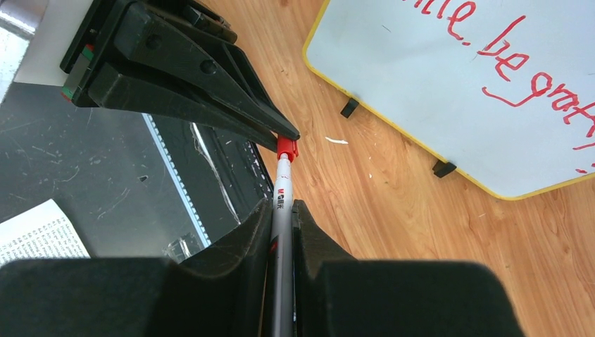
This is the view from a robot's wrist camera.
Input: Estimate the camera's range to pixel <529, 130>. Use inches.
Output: 12.7
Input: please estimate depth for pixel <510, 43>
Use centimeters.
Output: 27.0
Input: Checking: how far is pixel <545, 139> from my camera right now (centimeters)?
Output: 32.3
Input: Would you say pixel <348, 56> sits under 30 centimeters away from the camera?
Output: nope
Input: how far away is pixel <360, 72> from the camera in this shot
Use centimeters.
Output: 36.8
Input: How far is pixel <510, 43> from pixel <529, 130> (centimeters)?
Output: 10.6
